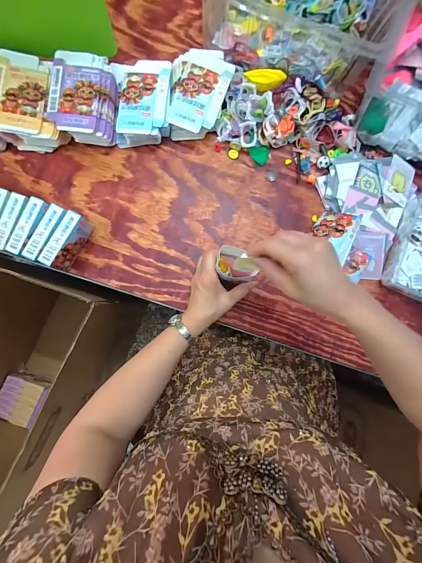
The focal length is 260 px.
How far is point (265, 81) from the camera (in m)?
0.458
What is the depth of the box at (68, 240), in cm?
44.0
